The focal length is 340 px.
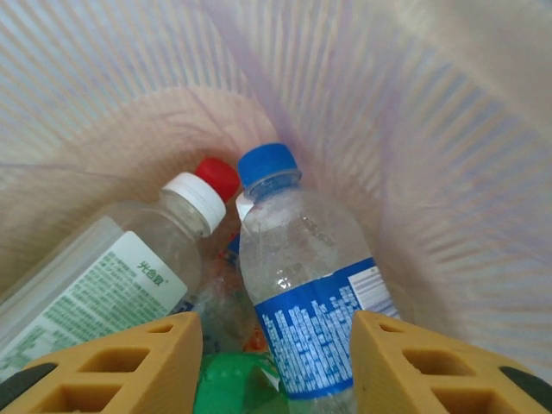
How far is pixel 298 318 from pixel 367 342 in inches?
2.53

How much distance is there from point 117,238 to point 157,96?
3.02 inches

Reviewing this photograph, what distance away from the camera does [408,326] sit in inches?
3.14

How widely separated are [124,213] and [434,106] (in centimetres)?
16.4

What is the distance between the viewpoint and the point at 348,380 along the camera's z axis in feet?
0.424

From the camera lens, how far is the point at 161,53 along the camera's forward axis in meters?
0.153

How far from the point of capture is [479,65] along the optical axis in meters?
0.082

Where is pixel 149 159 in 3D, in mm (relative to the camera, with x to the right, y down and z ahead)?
(-79, -29, 216)

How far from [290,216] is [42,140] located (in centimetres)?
12.1

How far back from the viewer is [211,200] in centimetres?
20.3

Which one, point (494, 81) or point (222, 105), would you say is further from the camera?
point (222, 105)

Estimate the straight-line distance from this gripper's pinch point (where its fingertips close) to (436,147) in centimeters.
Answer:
7.4

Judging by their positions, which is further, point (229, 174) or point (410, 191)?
point (229, 174)

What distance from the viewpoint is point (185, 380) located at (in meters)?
0.079

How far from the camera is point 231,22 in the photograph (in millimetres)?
129

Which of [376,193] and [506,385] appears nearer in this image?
[506,385]

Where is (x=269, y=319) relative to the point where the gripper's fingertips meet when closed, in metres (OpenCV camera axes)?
(-0.003, 0.016, 0.054)

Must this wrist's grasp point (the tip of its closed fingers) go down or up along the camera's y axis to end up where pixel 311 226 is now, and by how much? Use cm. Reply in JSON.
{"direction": "up", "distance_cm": 2.4}

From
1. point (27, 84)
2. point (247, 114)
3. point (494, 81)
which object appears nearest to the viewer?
point (494, 81)

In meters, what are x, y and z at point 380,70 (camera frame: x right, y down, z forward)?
(0.033, -0.042, 0.106)

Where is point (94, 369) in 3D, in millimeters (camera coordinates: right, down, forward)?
(-36, 33, 67)

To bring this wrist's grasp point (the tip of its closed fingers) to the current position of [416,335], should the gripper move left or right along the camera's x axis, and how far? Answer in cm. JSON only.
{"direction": "right", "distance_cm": 3.1}

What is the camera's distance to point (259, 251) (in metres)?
0.158

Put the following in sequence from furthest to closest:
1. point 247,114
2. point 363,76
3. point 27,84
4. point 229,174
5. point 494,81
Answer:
point 229,174 > point 247,114 > point 27,84 > point 363,76 > point 494,81

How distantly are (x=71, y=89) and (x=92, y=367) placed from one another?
0.129 metres

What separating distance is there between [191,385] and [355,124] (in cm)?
10.5

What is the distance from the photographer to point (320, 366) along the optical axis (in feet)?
0.435
